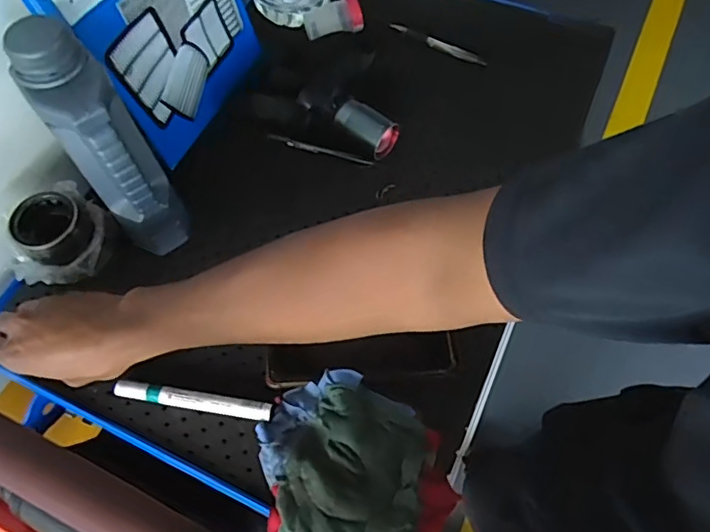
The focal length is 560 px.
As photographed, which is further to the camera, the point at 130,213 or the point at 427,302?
the point at 130,213

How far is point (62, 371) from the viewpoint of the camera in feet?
1.509

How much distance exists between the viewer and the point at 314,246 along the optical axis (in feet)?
1.176

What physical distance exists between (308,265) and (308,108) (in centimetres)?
29.8

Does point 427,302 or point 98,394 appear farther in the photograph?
point 98,394

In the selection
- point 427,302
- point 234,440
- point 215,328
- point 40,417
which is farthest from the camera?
point 40,417

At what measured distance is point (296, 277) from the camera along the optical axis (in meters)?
0.364

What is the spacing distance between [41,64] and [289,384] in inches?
12.64

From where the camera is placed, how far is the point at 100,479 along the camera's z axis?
0.333 meters

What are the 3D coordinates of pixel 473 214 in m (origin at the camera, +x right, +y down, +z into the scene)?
(0.064, -0.028, 0.302)

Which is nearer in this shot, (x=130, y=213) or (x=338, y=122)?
(x=130, y=213)

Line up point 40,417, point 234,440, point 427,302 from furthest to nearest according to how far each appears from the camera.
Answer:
point 40,417, point 234,440, point 427,302

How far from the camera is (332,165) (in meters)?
0.628

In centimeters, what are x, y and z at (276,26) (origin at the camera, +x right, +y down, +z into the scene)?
(-10.4, -31.5, 73.2)

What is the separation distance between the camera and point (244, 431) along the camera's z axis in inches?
19.37

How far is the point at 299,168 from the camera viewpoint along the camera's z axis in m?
0.630

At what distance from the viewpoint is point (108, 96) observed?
1.458ft

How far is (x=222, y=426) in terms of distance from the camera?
49.4 centimetres

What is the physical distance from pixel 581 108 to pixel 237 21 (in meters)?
0.412

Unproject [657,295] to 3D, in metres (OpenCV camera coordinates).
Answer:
(0.131, 0.013, 0.240)

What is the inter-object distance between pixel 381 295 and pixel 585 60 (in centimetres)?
51.5

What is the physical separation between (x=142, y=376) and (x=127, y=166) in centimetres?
18.6

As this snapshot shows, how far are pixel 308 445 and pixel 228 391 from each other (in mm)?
89
